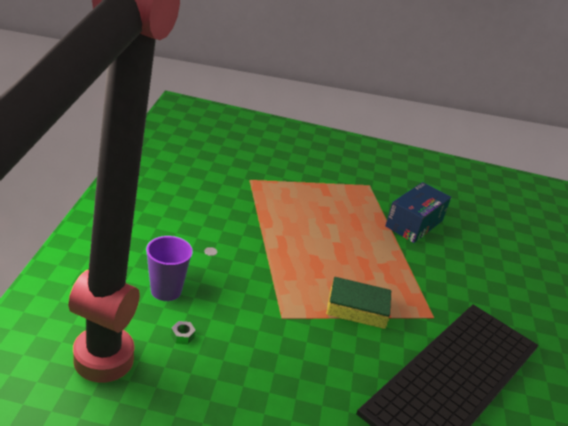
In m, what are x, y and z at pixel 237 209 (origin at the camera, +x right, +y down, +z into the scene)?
(-0.094, -0.006, 1.356)

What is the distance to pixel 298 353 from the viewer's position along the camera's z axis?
1061 mm

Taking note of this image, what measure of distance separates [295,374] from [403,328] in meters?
0.23

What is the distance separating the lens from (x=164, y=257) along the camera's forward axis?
3.680 feet

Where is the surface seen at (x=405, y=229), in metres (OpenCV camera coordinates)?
(0.246, 0.033, 1.359)

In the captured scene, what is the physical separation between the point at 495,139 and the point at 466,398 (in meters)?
3.15

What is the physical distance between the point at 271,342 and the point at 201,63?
329.5cm

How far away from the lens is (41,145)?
308.8 cm

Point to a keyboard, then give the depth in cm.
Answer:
(452, 375), 105.3 cm

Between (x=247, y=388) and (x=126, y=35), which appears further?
(x=247, y=388)

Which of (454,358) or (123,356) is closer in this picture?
(123,356)

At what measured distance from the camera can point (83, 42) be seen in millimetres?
643

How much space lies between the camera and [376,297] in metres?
1.15

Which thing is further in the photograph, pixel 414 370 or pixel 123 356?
pixel 414 370

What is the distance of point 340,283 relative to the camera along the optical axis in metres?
1.16

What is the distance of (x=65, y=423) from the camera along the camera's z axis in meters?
0.89

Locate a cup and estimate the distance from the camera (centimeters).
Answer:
(165, 273), 106.3 centimeters

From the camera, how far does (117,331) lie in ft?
2.96

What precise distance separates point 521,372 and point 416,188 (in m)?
0.45
